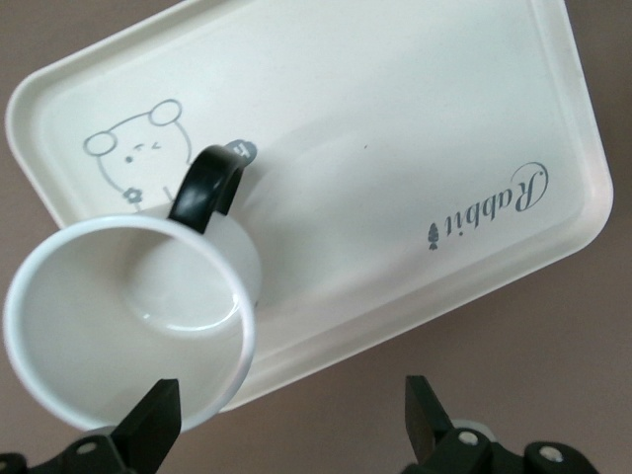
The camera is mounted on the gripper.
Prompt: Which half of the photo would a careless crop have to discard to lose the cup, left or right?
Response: left

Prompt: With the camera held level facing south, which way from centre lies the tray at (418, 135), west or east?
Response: west

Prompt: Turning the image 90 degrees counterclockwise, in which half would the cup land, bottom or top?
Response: bottom

